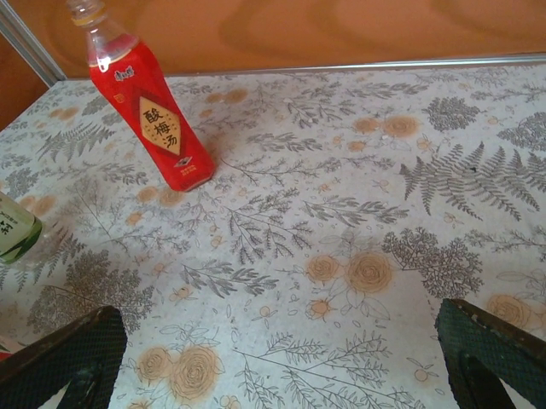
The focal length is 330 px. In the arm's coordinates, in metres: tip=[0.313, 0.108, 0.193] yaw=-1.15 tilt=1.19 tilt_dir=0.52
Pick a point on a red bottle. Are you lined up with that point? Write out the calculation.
Red bottle: pixel (153, 119)
Where the gripper would land, going straight down: below the picture
Error right in the picture ≈ -0.147 m
Error up in the picture ≈ 0.250 m
Picture right, in the arm's axes = (cos(yaw), sin(yaw)) = (cos(-1.15), sin(-1.15)) = (0.408, -0.913)
Picture up, in the arm's axes = (-sin(yaw), cos(yaw)) = (0.913, 0.408)
Move = error right * picture right + error up * picture up = -0.147 * (0.408, -0.913) + 0.250 * (0.913, 0.408) = (0.168, 0.236) m
Target = tip + move = (0.313, 0.108) + (0.168, 0.236) = (0.481, 0.344) m
Length of the move = sqrt(0.168^2 + 0.236^2) = 0.290 m
Lined up (within 0.02 m)? 0.290 >= 0.02, so no
